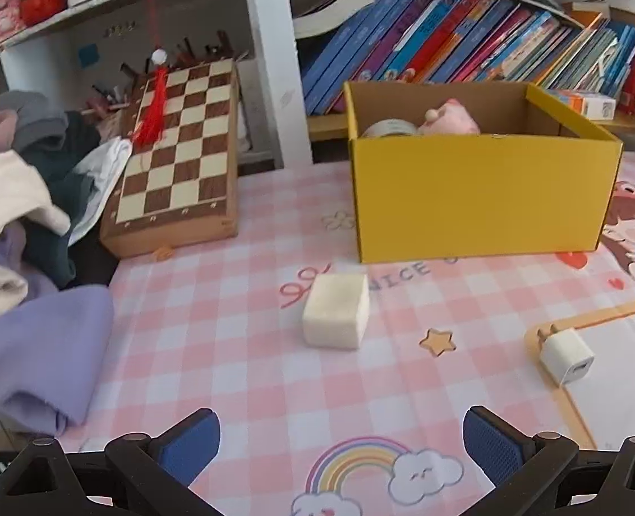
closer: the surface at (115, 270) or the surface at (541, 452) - The surface at (541, 452).
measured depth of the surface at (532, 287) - 323 mm.
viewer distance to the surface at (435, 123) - 413 mm.
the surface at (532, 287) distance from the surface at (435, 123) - 198 mm.
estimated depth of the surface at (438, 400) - 249 mm.
